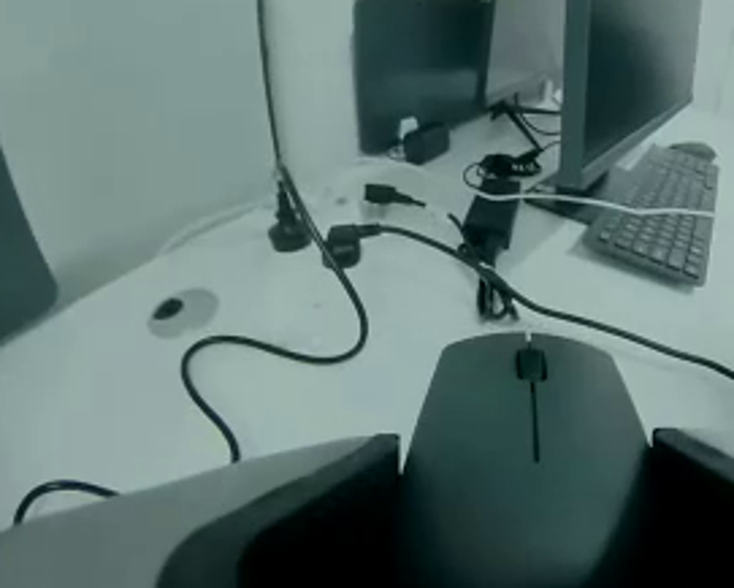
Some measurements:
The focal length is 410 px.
Prompt: Where in the image can you see a black computer mouse?
Response: (526, 445)

Prompt: Would you say the spot at pixel (708, 261) is behind the spot at pixel (350, 63), depth-wise, from the camera's view? Return a boolean.
Response: false

